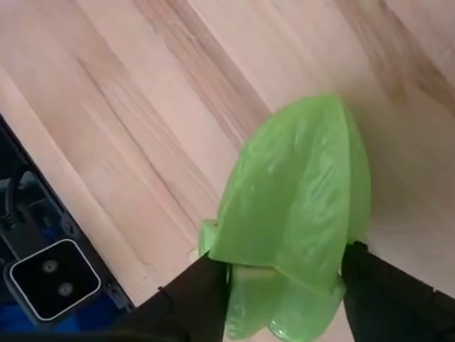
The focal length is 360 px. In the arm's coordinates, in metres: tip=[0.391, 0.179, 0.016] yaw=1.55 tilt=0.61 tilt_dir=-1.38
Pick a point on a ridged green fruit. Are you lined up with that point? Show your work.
Ridged green fruit: pixel (294, 214)
Where the gripper would land if lowered vertically: (283, 259)
Error right in the image ≈ 0.005 m
Error up in the image ≈ 0.020 m
Image right, in the arm's axes = (cos(yaw), sin(yaw)) = (cos(1.55), sin(1.55)) = (0.021, 1.000)
Image up, in the arm's axes = (-sin(yaw), cos(yaw)) = (-1.000, 0.021)
Move = error right * image right + error up * image up = 0.005 * (0.021, 1.000) + 0.020 * (-1.000, 0.021) = (-0.020, 0.005) m
Goal = tip + move = (0.391, 0.179) + (-0.020, 0.005) = (0.371, 0.184) m
Distance to move = sqrt((-0.020)^2 + 0.005^2) = 0.021 m
Lined up (within 0.02 m)? 0.021 >= 0.02, so no
